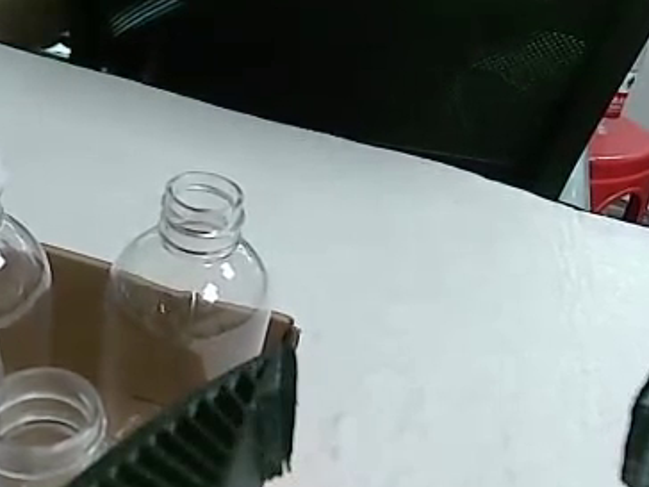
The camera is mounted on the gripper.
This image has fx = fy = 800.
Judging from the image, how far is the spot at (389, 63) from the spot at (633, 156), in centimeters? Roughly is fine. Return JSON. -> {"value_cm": 93}
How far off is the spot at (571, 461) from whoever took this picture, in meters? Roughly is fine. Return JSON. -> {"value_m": 0.30}
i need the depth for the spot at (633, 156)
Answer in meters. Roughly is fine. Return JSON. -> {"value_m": 1.38}
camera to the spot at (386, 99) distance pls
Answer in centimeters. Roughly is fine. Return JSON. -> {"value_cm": 61}
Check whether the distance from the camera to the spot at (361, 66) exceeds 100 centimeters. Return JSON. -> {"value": false}
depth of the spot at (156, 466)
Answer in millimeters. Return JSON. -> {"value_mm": 98}
